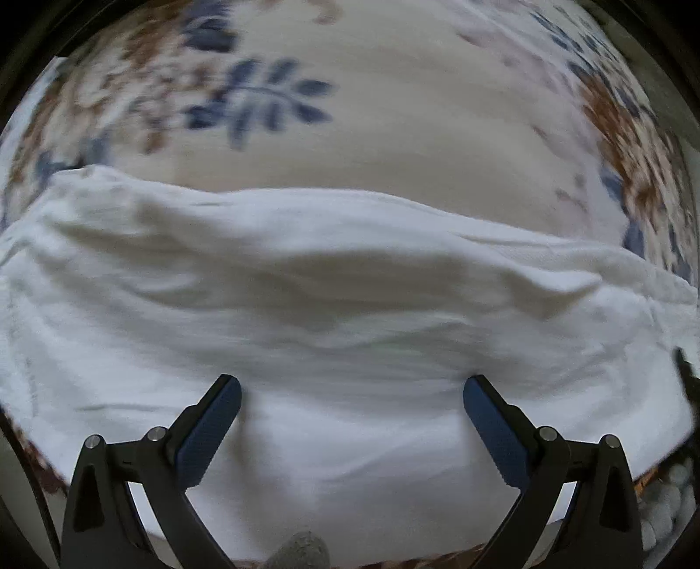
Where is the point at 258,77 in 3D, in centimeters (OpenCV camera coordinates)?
(-4.7, -11.2, 9.8)

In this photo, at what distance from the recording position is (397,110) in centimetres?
9.9

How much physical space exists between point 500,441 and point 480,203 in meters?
0.095

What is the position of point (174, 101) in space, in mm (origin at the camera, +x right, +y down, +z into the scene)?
(-97, -109, 96)

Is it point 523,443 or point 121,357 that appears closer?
point 523,443

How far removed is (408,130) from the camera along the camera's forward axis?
0.099 meters

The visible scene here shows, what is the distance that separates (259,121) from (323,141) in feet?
0.109

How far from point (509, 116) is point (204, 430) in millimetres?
196

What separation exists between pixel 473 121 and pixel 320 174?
0.080m

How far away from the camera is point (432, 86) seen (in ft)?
0.323

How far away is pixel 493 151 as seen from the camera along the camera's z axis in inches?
3.99

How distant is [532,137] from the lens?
0.102m

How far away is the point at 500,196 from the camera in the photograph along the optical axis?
103mm

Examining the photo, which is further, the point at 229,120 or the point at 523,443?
the point at 229,120

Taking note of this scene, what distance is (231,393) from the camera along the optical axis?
0.096 metres

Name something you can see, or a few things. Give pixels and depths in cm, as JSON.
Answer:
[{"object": "floral blanket", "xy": [394, 131], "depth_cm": 9.9}]

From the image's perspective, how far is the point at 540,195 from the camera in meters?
0.104

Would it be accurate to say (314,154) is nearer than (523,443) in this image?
No
